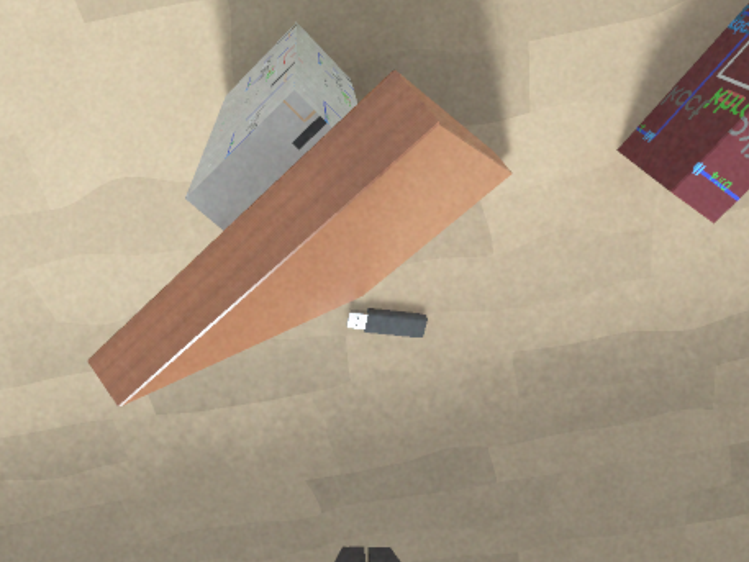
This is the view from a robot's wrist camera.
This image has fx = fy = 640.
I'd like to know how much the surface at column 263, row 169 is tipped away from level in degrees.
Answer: 0
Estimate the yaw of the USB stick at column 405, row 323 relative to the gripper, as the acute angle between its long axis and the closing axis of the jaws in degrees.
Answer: 7
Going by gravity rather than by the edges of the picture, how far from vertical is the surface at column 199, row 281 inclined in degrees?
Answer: 57
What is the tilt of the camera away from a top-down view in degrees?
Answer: 32
